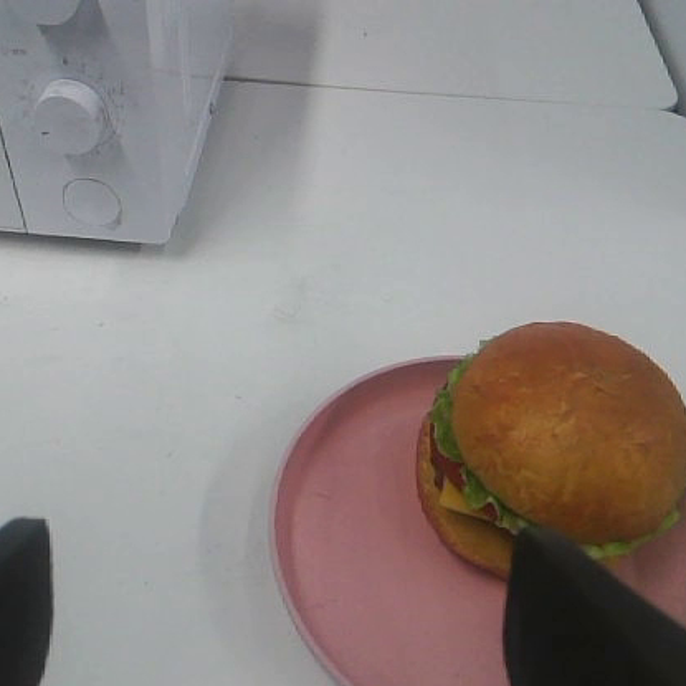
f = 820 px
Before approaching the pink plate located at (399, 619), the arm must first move 5.4 centimeters to the right and 16.4 centimeters down.
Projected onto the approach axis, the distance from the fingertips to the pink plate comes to 20.3 centimeters.
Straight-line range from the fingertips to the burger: 23.6 centimeters.
